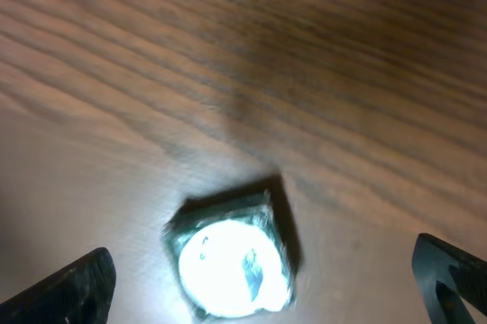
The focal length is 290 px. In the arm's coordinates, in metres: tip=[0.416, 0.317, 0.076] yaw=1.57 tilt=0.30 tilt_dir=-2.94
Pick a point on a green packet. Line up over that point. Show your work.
Green packet: at (221, 238)
Going straight down, the gripper lands at: (263, 211)
Error right in the image ≈ -0.021 m
Error up in the image ≈ -0.014 m
Image right, in the arm's axes = (cos(yaw), sin(yaw)) = (cos(1.57), sin(1.57)) = (0.001, 1.000)
Image up, in the arm's axes = (-sin(yaw), cos(yaw)) = (-1.000, 0.001)
Move = error right × image right + error up × image up = -0.021 × (0.001, 1.000) + (-0.014) × (-1.000, 0.001) = (0.014, -0.021) m
Target = tip + move = (0.416, 0.317) + (0.014, -0.021) = (0.430, 0.296) m
Length of the move = √(0.014² + (-0.021)²) = 0.025 m
Lined up before the move (within 0.02 m)? 0.025 ≥ 0.02, so no
